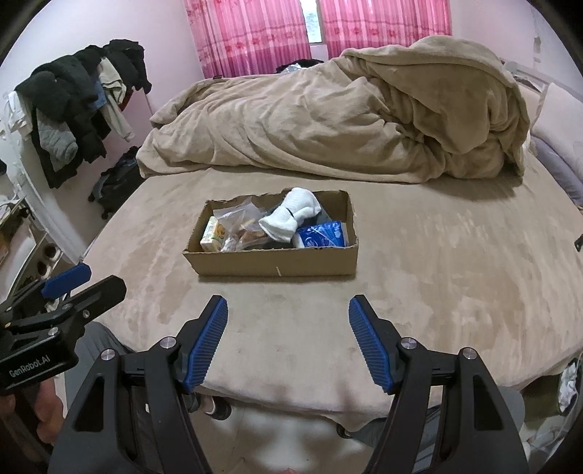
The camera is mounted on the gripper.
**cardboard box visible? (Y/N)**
Y

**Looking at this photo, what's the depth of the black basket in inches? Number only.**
Not in the image

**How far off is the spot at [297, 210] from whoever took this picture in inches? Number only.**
12.3

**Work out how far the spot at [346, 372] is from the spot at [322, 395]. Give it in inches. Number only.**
1.7

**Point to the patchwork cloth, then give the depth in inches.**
No patchwork cloth in this image

